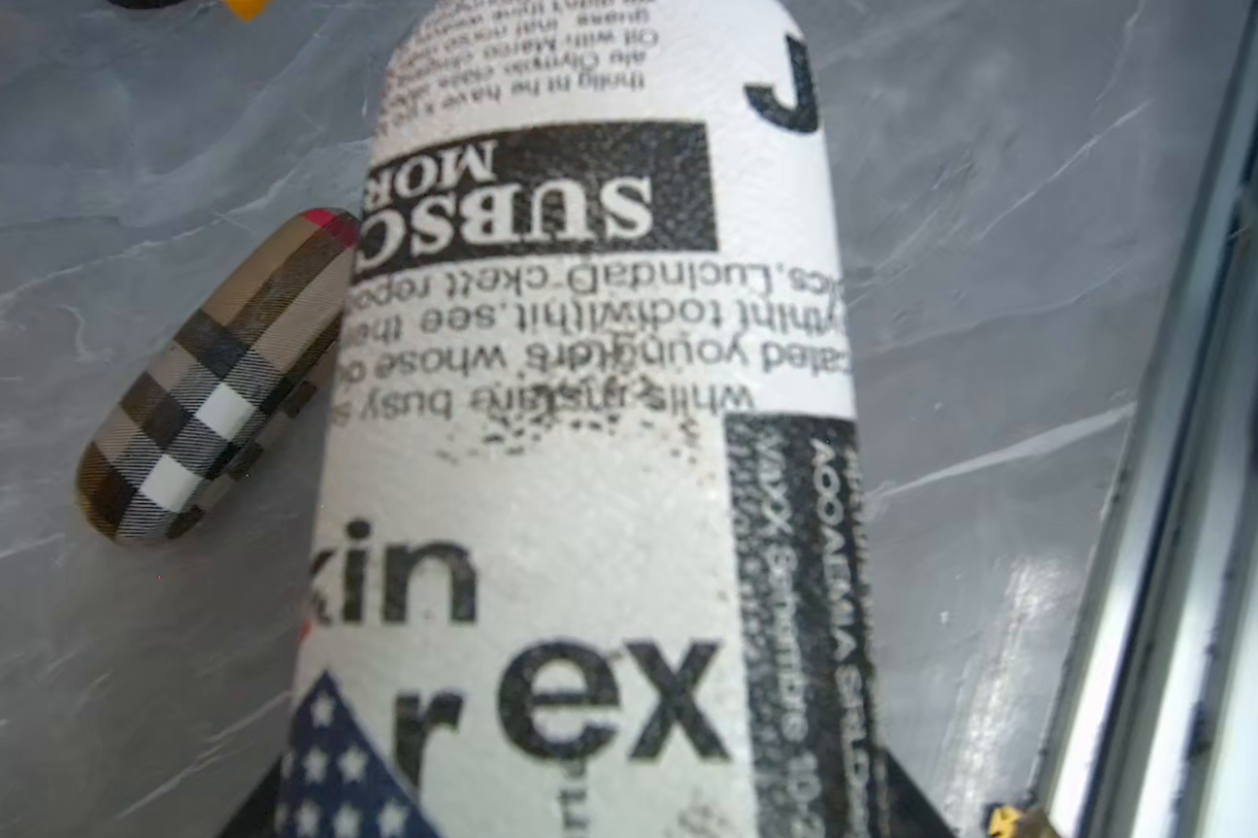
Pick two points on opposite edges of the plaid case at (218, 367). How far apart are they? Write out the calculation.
Real size ≈ 6.1 cm
Endpoints: (178, 330), (283, 426)
Size in the image = sqrt((283 - 178)^2 + (426 - 330)^2) = 142 px
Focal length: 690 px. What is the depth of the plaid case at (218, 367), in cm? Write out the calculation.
Depth = focal length * real size / size in the image = 690 * 6.1 / 142 = 29.6 cm
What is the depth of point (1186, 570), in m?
0.262
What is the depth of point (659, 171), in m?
0.084
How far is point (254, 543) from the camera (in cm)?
30.1
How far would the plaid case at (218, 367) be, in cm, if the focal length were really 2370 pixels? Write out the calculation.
Depth = focal length * real size / size in the image = 2370 * 6.1 / 142 = 101.8 cm
